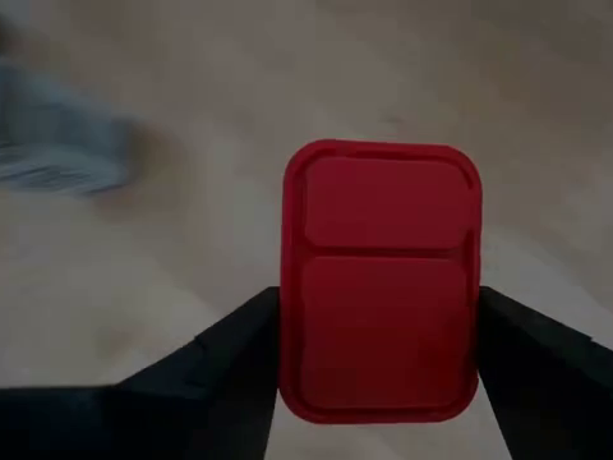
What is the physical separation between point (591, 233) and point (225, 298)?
0.202 m

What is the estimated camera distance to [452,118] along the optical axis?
0.219 metres

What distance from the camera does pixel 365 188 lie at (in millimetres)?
92

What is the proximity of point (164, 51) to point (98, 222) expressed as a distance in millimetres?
108

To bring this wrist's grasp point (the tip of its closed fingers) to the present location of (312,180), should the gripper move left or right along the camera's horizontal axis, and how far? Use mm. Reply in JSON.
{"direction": "left", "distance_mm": 18}

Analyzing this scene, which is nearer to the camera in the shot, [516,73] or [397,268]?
[397,268]

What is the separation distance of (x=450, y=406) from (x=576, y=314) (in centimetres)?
15.7

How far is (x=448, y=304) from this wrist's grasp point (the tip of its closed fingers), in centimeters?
2.1

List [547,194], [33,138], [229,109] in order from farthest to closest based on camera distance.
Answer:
[229,109], [547,194], [33,138]

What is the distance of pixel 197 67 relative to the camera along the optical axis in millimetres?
246

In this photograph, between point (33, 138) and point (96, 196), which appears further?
point (96, 196)

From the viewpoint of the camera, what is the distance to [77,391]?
0.037 meters

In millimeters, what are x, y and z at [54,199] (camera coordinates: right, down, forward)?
(-151, -18, 260)

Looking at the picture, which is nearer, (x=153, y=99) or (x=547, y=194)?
(x=547, y=194)

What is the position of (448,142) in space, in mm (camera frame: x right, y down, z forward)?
(77, -47, 219)

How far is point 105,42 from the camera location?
10.10 inches

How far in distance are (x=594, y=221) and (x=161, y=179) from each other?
240 mm

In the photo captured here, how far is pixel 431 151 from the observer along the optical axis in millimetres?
93

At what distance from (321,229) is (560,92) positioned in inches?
7.53

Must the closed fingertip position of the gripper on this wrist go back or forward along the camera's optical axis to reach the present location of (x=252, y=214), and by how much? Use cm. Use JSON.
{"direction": "forward", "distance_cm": 13.0}

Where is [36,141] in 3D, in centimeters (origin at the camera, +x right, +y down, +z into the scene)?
(-10.8, -3.6, 17.4)

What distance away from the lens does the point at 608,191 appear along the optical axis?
8.01 inches

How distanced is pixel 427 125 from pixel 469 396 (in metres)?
0.163

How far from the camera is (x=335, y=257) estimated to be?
9.1 cm

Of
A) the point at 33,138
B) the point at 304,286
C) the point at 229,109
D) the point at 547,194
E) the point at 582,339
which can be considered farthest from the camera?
the point at 229,109

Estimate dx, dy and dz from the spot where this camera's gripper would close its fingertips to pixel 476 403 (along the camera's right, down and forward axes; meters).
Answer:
(0.072, 0.074, 0.105)

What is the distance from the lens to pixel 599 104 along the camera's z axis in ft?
0.673
